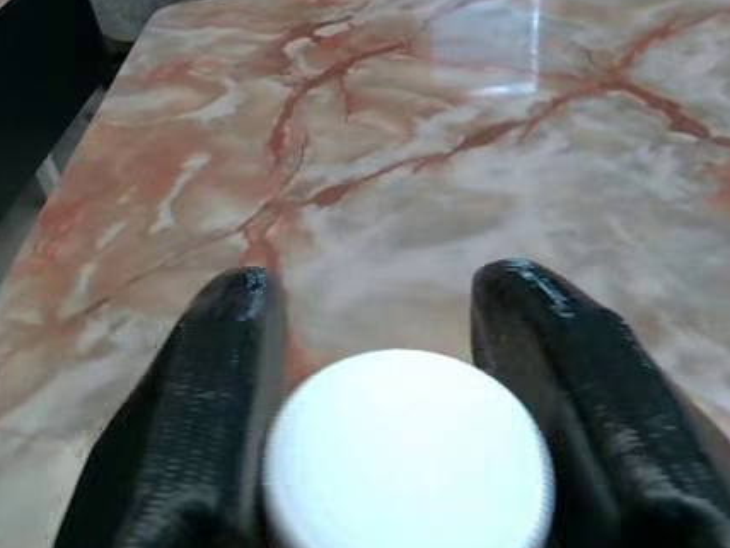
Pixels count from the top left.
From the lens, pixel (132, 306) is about 308 mm away.
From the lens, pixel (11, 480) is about 243 mm away.
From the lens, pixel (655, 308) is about 266 mm away.
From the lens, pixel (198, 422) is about 63 mm away.
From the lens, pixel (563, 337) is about 75 mm away.
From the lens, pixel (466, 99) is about 410 mm away.
